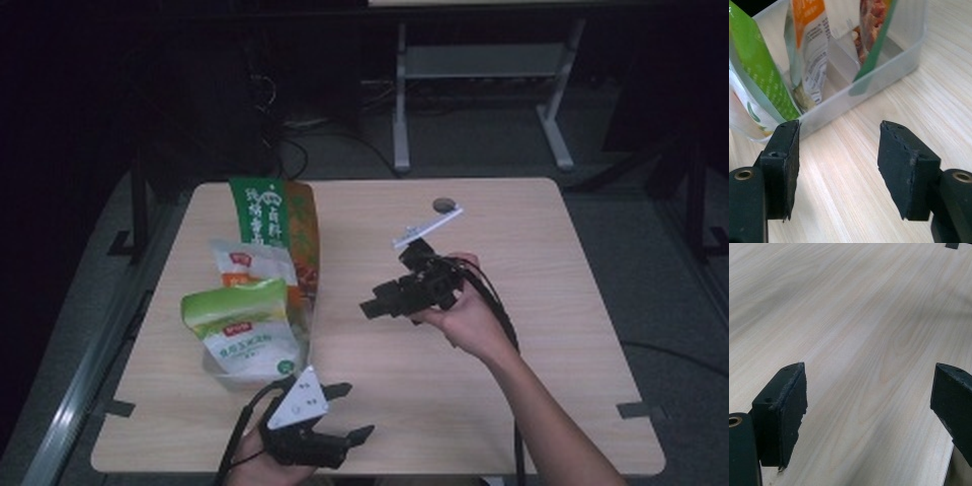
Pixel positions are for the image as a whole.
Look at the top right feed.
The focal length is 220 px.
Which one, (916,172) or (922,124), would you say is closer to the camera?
(916,172)

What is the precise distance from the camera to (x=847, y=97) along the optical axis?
9.58 inches

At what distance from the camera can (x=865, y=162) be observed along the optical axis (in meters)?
0.243

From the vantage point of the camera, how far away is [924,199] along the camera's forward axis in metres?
0.078

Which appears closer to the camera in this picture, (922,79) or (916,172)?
(916,172)

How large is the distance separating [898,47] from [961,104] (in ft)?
0.364

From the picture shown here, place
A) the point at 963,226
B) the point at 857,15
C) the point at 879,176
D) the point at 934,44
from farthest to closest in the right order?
the point at 857,15
the point at 934,44
the point at 879,176
the point at 963,226

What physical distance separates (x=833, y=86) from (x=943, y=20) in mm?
169

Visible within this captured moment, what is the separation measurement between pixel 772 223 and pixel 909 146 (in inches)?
8.33

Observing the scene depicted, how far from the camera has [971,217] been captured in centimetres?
5.7

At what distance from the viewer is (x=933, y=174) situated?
0.248 feet

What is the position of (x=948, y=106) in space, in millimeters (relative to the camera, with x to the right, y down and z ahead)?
(103, -16, 253)

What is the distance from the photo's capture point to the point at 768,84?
211mm

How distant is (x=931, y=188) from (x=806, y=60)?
0.609 ft

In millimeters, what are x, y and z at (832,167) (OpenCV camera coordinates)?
(-21, 51, 249)

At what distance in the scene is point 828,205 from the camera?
0.230 metres

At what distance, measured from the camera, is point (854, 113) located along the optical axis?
0.275m
